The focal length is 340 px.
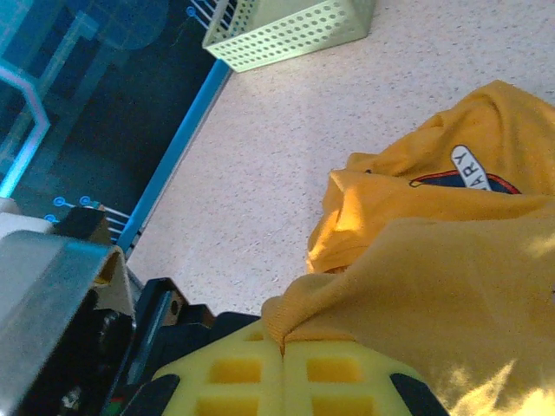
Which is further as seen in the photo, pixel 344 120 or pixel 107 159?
pixel 107 159

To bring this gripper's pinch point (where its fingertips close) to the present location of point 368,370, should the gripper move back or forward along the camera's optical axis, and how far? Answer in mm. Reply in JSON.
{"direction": "back", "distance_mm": 28}

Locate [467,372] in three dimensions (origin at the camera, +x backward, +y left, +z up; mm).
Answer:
(-98, -55, -47)

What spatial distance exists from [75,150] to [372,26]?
53.9 cm

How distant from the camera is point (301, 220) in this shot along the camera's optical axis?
0.44 metres

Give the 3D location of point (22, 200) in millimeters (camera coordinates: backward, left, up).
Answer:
(-574, 438, 19)

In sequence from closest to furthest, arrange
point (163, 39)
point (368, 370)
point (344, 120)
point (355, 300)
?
point (368, 370) → point (355, 300) → point (344, 120) → point (163, 39)

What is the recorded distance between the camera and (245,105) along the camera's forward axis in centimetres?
60.1

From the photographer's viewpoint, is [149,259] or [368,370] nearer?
[368,370]

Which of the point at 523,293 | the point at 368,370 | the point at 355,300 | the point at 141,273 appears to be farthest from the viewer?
the point at 141,273

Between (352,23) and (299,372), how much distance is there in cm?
50.7

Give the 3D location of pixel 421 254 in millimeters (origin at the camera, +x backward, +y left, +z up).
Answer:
(-100, -42, -13)

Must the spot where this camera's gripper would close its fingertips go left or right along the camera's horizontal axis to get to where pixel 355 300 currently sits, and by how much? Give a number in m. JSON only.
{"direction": "right", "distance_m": 0.018}

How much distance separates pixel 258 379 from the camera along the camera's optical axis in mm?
65

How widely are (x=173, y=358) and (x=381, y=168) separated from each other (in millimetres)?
283

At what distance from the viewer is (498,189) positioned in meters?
0.26

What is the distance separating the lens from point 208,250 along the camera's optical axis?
0.52 meters

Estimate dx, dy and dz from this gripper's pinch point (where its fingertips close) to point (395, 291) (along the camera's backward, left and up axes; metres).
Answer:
(-0.001, -0.031, 0.012)

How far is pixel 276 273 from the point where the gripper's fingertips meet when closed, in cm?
34.5

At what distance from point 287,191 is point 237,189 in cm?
9.9

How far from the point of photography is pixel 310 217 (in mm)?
436

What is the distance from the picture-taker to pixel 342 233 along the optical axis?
337 millimetres

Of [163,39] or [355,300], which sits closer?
[355,300]

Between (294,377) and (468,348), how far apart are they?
2.61 inches

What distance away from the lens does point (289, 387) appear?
0.196ft

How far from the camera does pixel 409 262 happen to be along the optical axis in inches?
3.83

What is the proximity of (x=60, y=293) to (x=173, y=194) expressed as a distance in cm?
59.3
